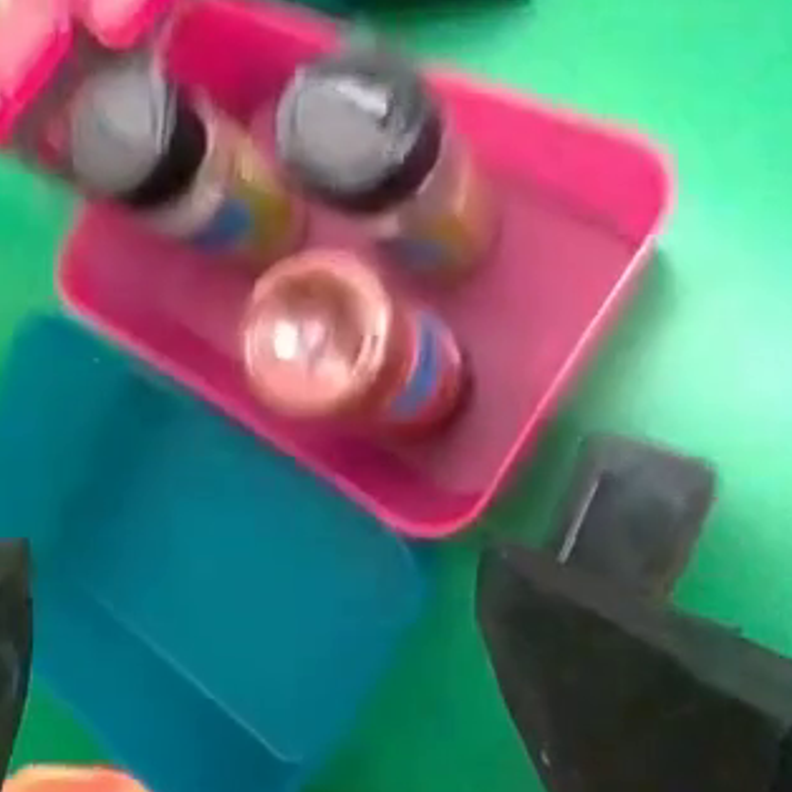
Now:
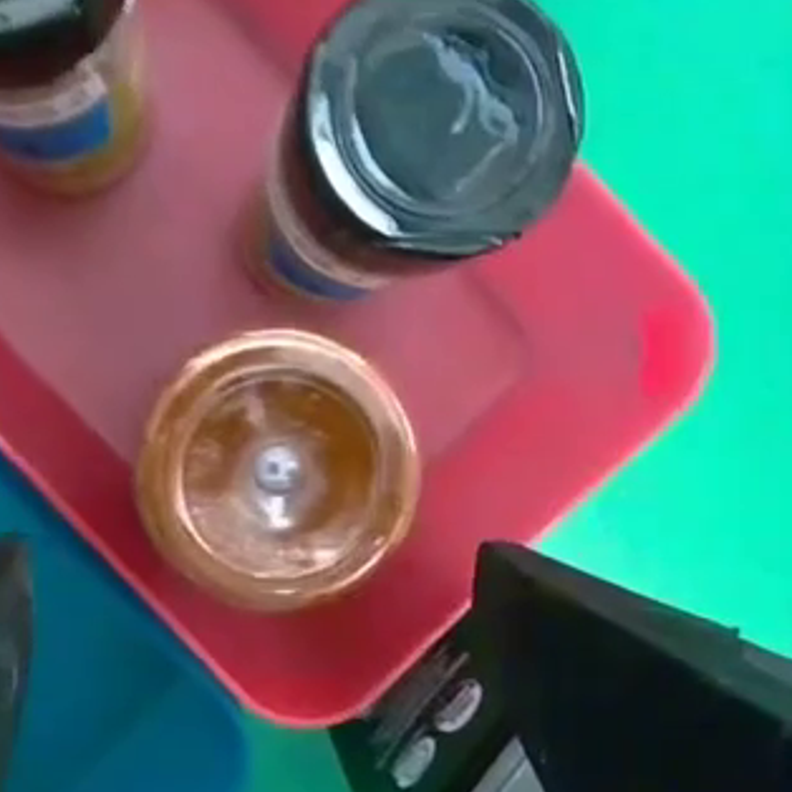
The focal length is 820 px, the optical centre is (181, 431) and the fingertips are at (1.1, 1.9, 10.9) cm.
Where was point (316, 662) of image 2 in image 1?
[449, 485]
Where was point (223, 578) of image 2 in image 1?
[295, 408]
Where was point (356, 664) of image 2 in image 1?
[475, 476]
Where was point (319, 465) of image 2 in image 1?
[320, 320]
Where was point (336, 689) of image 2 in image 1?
[461, 498]
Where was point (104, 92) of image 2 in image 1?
[221, 189]
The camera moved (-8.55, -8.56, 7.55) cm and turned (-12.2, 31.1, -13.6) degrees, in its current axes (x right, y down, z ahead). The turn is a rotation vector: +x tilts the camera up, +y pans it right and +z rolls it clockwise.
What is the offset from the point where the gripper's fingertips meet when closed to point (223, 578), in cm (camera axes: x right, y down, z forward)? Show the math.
Same point in image 1: (295, 408)
Lens distortion: small
Corrected for the turn = (295, 408) rotated by (12.2, -31.1, 13.6) degrees = (-145, 191)
Shift in y = 191 - 578 = -387 px
Pixels from centre = 191 - 431 = -240 px
Depth = (focal length * move down - pixels from centre * move ahead) / shift = (820 * (-8.56) - (-240) * 7.55) / (-387) = (-7019.2 - (-1812)) / (-387) = -5207.2 / (-387) = 13.5 cm
Right of the camera = (x - centre x) * depth / focal length = (223 - 181) * 13.5 / 820 = 0.7 cm
Down from the camera = (y - centre y) * depth / focal length = (578 - 431) * 13.5 / 820 = 2.4 cm
Offset = (right, down, depth) - fingertips = (0.7, 2.4, 13.5) - (1.1, 1.9, 10.9) = (-0.4, 0.5, 2.6) cm
Between the fingers? no
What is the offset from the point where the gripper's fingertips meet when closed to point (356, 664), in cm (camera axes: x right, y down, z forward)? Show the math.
Same point in image 1: (475, 476)
Lens distortion: small
Corrected for the turn = (475, 476) rotated by (12.2, -31.1, 13.6) degrees = (22, 312)
Shift in y = 312 - 664 = -352 px
Pixels from centre = 312 - 431 = -119 px
Depth = (focal length * move down - pixels from centre * move ahead) / shift = (820 * (-8.56) - (-119) * 7.55) / (-352) = (-7019.2 - (-898.45)) / (-352) = -6120.75 / (-352) = 17.4 cm
Right of the camera = (x - centre x) * depth / focal length = (356 - 181) * 17.4 / 820 = 3.7 cm
Down from the camera = (y - centre y) * depth / focal length = (664 - 431) * 17.4 / 820 = 4.9 cm
Offset = (right, down, depth) - fingertips = (3.7, 4.9, 17.4) - (1.1, 1.9, 10.9) = (2.6, 3.0, 6.5) cm
Between the fingers? no
